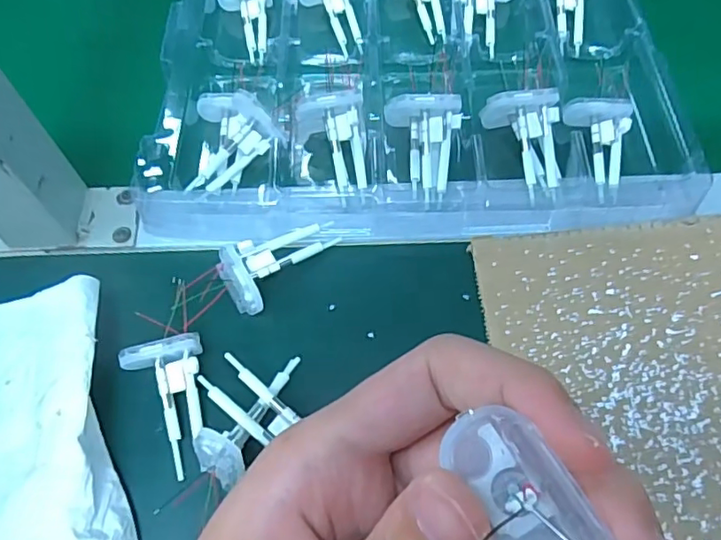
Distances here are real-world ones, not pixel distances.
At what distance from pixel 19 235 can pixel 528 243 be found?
272mm

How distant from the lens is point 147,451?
273 millimetres

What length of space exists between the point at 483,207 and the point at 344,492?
22.2 cm

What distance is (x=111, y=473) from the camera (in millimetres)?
262

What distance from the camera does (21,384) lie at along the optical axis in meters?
0.276

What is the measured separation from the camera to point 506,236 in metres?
0.313

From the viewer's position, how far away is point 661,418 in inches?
10.51

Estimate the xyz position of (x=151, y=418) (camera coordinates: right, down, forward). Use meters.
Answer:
(-0.100, 0.071, 0.276)

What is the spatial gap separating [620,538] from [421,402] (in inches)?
1.87

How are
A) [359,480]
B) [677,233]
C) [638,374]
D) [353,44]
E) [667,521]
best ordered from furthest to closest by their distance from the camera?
[353,44], [677,233], [638,374], [667,521], [359,480]

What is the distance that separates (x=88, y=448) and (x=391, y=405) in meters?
0.180

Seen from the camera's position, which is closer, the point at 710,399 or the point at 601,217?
the point at 710,399

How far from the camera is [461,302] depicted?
302mm

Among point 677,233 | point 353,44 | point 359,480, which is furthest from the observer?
point 353,44

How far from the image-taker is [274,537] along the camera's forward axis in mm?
133

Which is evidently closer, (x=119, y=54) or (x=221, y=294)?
(x=221, y=294)

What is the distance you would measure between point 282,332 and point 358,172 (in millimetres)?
103

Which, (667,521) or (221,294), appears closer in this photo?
(667,521)

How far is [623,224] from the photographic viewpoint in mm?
314

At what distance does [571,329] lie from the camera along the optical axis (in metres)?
0.289

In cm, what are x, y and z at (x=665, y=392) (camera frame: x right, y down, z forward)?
(14.4, 5.8, 27.3)

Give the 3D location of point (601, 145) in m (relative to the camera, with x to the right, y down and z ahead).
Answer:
(0.140, -0.072, 0.336)
